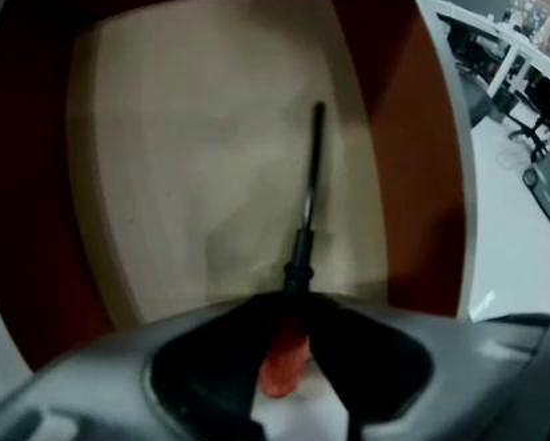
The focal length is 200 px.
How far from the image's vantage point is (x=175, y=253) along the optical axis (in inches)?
3.67

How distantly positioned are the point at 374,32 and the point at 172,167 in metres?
0.12

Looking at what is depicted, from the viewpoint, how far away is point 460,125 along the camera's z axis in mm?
60

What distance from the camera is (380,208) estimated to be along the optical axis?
0.11 m

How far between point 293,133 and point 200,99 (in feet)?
0.16

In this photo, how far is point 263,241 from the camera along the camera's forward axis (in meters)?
0.10

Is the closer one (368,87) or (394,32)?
(394,32)

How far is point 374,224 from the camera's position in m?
0.11

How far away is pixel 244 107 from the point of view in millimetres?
88

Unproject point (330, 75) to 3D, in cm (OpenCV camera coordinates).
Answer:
(3.1, -7.9, 9.1)

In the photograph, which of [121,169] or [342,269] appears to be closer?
[121,169]

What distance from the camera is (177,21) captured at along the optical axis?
0.239 ft

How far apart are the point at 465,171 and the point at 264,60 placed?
0.11 metres

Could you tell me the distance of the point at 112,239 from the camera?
0.09 m

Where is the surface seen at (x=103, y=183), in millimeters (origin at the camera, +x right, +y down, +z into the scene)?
(-85, -16, 81)

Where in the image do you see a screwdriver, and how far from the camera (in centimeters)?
[310,180], 9.6 centimeters

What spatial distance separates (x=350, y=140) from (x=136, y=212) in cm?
11.5

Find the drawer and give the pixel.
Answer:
(20, 153)
